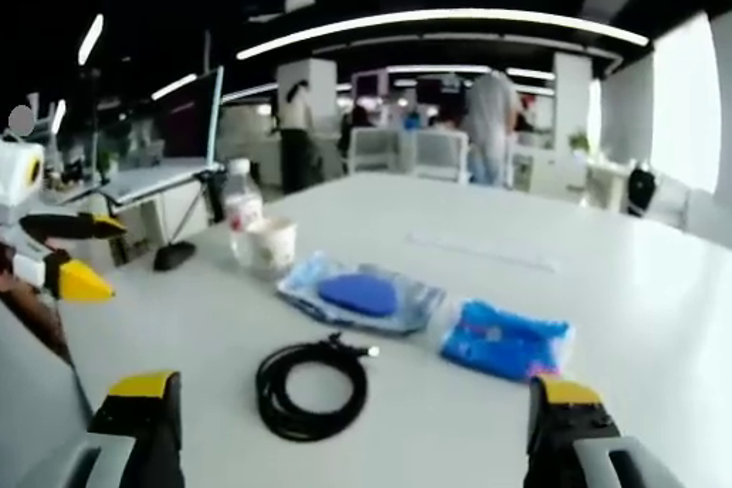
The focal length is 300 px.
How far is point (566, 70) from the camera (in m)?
3.59
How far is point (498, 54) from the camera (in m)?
4.30
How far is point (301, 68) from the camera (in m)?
4.85
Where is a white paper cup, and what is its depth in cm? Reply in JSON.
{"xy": [271, 234], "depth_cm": 41.8}
